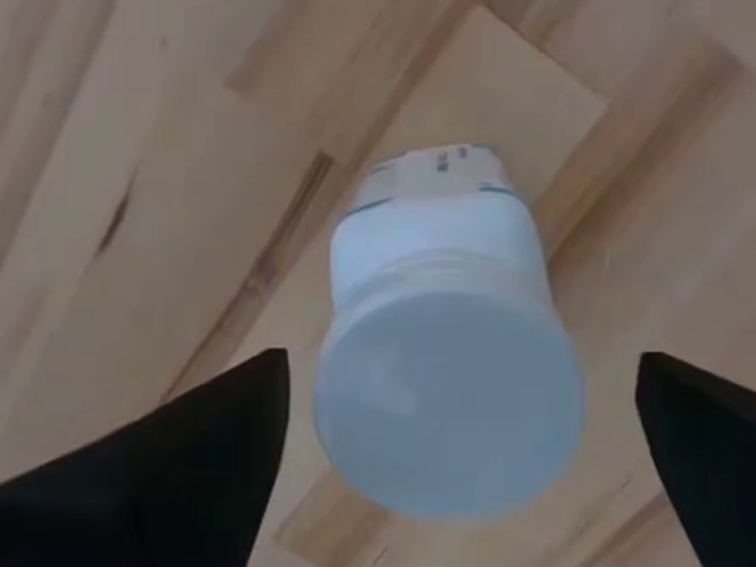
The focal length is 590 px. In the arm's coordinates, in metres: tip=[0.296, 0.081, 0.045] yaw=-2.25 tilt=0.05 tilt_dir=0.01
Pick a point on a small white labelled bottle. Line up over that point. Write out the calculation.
Small white labelled bottle: at (450, 358)
Where the gripper would land: (475, 383)
Gap right in the picture: about -0.006 m
Gap up in the picture: about 0.015 m
Picture right, in the arm's axes = (cos(yaw), sin(yaw)) = (cos(-2.25), sin(-2.25)) = (-0.628, -0.778)
Picture up, in the arm's axes = (-sin(yaw), cos(yaw)) = (0.778, -0.628)
Move = gap right * picture right + gap up * picture up = -0.006 * (-0.628, -0.778) + 0.015 * (0.778, -0.628) = (0.015, -0.005) m
Target = tip + move = (0.296, 0.081) + (0.015, -0.005) = (0.311, 0.076) m
Distance to move = sqrt(0.015^2 + (-0.005)^2) = 0.016 m
Lined up to begin with (within 0.02 m)? 0.016 < 0.02, so yes
